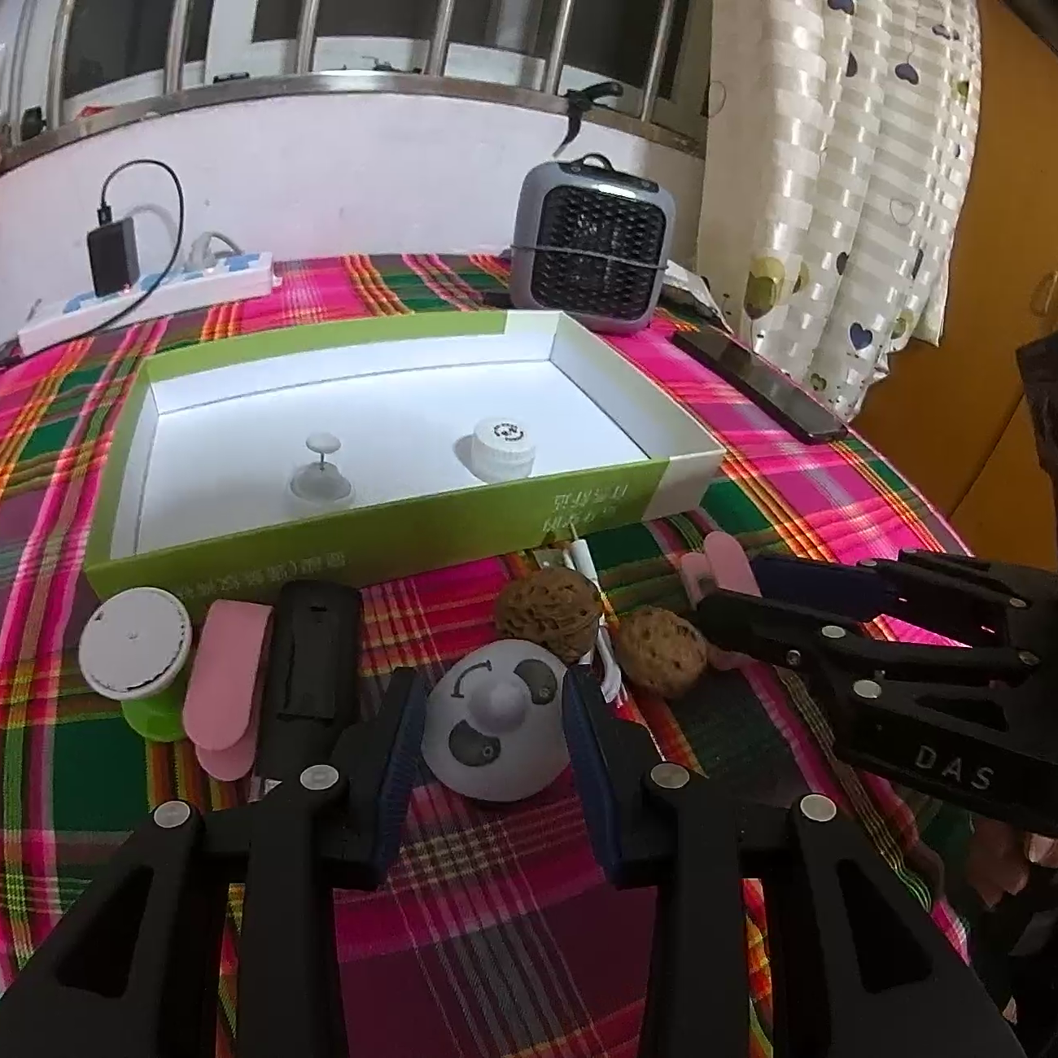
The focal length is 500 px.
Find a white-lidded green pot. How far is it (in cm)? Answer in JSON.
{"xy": [134, 640], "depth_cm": 10.3}
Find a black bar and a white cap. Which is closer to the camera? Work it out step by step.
Black bar: pixel (312, 650), depth ≈ 12.5 cm
White cap: pixel (504, 448), depth ≈ 19.8 cm
Compare the depths: 12.5 < 19.8
Closer: black bar
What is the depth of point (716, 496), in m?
0.232
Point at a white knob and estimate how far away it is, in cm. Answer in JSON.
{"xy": [323, 473], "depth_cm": 17.3}
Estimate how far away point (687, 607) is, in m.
0.180
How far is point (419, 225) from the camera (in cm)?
46.9
